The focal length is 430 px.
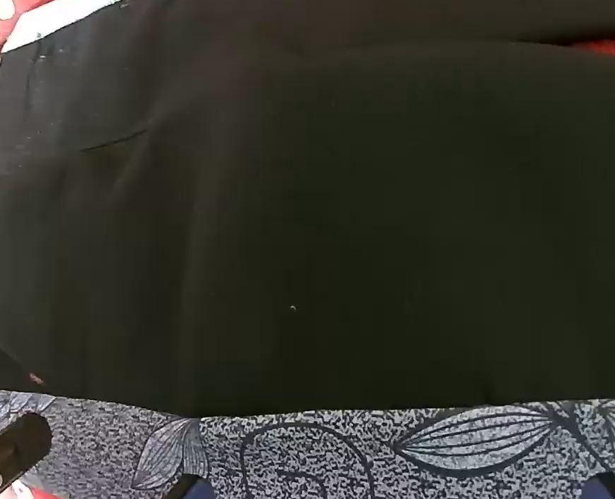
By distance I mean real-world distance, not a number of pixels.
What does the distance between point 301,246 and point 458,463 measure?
0.092 meters

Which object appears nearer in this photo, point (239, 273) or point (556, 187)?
point (556, 187)

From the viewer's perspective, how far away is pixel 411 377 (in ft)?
0.426

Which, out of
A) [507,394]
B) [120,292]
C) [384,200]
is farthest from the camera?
[120,292]

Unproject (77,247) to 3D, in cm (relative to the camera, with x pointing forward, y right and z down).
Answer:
(21.8, -12.8, -0.8)

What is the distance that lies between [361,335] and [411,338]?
0.017 m

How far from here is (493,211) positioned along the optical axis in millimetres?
133

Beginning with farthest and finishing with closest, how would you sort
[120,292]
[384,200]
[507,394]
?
[120,292] > [384,200] > [507,394]

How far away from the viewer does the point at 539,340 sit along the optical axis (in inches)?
4.61

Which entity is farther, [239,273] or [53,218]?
[53,218]

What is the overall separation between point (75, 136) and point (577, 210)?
281 millimetres

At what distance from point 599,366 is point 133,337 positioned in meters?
0.190

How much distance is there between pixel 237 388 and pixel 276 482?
0.127 ft

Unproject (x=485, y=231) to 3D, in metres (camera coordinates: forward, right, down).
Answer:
(0.132, 0.057, -0.007)

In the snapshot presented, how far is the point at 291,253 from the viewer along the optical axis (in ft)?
0.521

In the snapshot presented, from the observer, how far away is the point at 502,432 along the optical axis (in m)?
0.110

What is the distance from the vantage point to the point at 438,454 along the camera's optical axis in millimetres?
114

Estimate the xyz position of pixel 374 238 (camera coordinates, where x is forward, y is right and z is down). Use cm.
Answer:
(14.7, 2.2, -0.4)

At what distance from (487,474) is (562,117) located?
0.124 m

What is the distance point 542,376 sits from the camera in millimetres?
114

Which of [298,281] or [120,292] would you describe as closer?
[298,281]

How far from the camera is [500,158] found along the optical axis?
5.35 inches

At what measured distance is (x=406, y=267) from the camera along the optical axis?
0.140 meters
